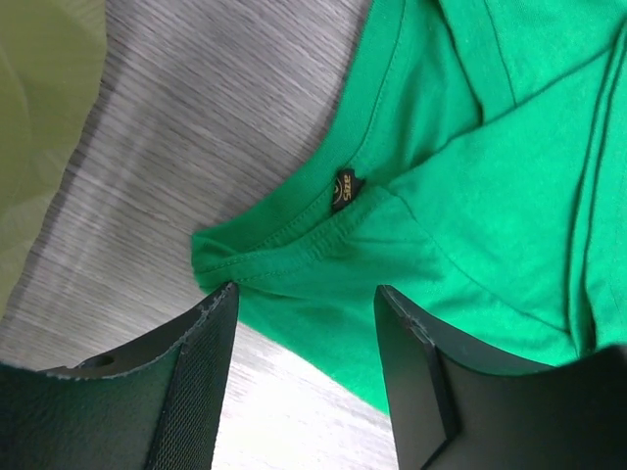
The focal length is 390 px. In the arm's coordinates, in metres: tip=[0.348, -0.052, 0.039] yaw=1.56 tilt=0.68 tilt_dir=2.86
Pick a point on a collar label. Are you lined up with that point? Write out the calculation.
Collar label: pixel (343, 188)
Where the gripper would land if lowered straight down: (298, 272)
Offset right in the image ≈ 0.019 m
Offset up in the image ≈ 0.035 m
Image right, in the arm's axes = (cos(yaw), sin(yaw)) = (cos(1.56), sin(1.56)) = (0.011, 1.000)
Image up, in the arm's axes = (-sin(yaw), cos(yaw)) = (-1.000, 0.011)
Move = offset right × image right + offset up × image up = 0.019 × (0.011, 1.000) + 0.035 × (-1.000, 0.011) = (-0.035, 0.019) m
New position = tip + move = (0.348, -0.052) + (-0.035, 0.019) = (0.313, -0.033) m
Length of the move = √((-0.035)² + 0.019²) = 0.040 m
Lined up (within 0.02 m)? 0.040 ≥ 0.02, so no
